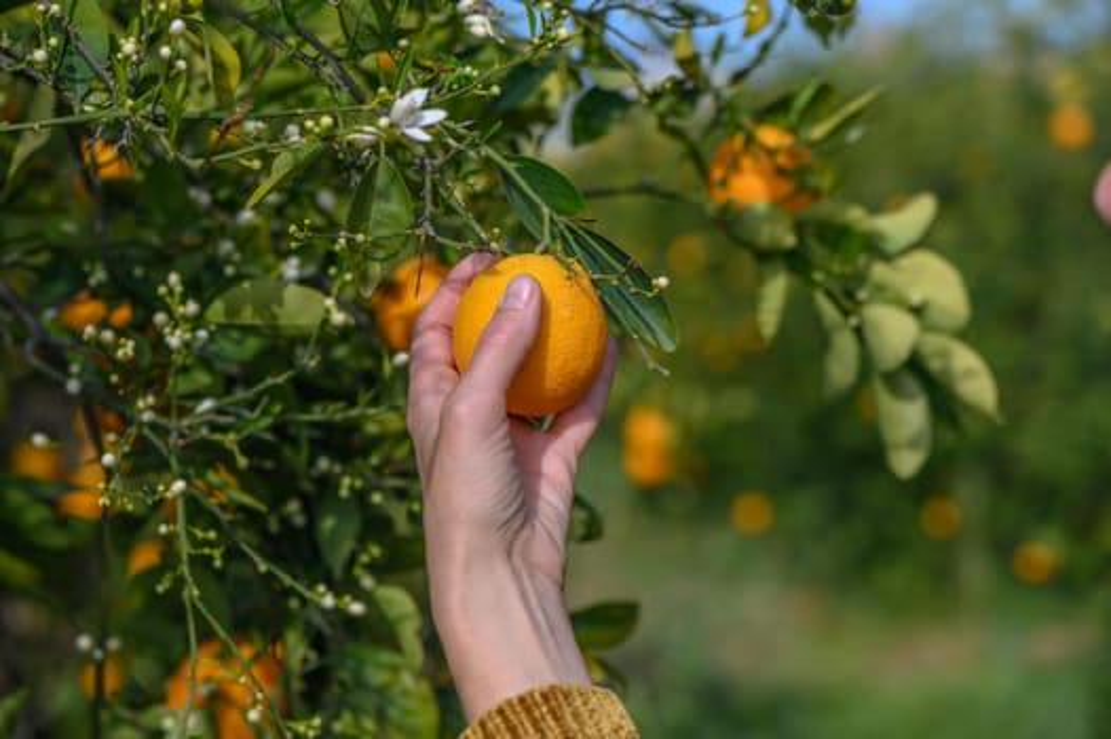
[request] Give me the width of the orange at (554, 336), please. In millimeters, please. Just the number.
[reply] 73
[request] What distance separates the green leaf at (624, 288) from the camera, in millimeters? Just the number.
[reply] 1018
